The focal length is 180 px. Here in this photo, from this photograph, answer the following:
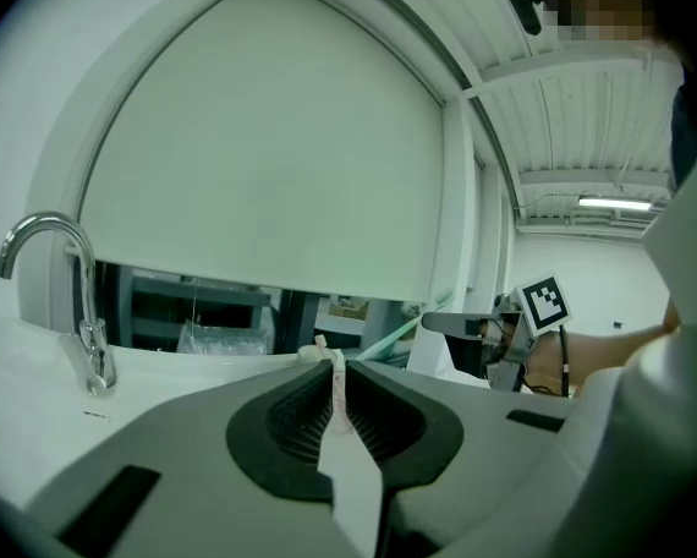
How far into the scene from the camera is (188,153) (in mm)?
333

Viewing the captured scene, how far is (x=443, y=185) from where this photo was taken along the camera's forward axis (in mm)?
1147

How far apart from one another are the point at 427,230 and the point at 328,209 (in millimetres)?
698

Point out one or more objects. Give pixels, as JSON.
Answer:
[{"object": "toothbrush", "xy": [391, 335]}, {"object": "cup", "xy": [318, 355]}]

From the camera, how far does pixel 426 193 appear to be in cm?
101.6

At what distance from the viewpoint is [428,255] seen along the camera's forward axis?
1.096 metres

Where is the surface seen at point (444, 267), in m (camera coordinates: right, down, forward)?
(0.611, -0.073, 1.109)

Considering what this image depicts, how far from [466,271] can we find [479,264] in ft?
3.042

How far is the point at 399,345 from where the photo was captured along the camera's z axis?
164.6cm

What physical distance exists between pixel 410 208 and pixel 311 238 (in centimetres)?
60.4

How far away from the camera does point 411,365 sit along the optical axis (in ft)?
3.815

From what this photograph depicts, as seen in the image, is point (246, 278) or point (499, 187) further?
point (499, 187)

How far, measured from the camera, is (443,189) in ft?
3.759

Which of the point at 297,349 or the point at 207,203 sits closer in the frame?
the point at 207,203

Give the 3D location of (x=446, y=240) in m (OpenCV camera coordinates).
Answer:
(0.638, -0.247, 1.113)

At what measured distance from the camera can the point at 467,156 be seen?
3.514 feet

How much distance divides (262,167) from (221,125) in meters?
0.180

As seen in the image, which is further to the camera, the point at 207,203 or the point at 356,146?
the point at 356,146
